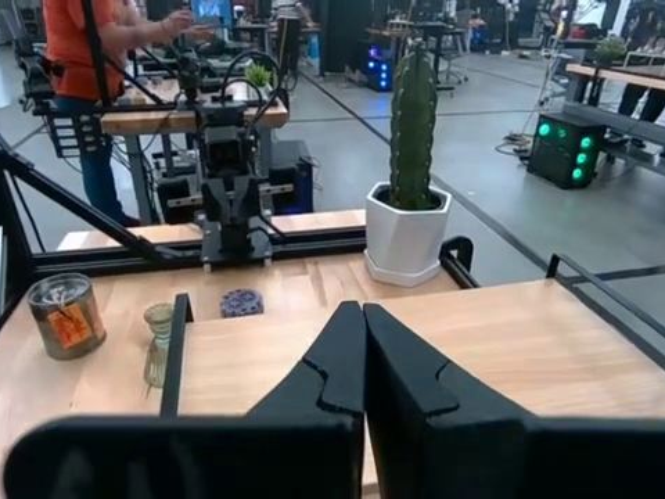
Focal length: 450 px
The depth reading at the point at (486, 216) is 3.00 m.
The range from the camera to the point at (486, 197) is 3.28 m.
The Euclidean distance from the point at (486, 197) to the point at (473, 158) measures 0.88 m.
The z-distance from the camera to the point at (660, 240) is 2.75 m.
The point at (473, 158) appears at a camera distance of 4.03 m.
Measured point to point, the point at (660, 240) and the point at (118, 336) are 3.13 m apart.
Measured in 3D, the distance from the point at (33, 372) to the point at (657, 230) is 3.36 m.
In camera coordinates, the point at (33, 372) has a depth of 0.57 m.
